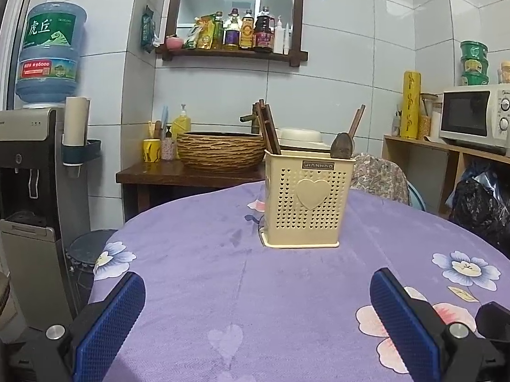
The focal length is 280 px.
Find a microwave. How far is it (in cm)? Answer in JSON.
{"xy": [482, 115], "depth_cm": 81.7}
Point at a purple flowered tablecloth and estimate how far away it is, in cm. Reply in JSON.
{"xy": [257, 297], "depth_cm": 32.5}
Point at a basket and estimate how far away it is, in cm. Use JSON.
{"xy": [220, 150], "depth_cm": 102.3}
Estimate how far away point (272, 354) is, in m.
0.235
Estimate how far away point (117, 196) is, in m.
1.062
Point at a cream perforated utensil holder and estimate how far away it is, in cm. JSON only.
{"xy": [306, 200], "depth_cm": 44.4}
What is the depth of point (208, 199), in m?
0.692
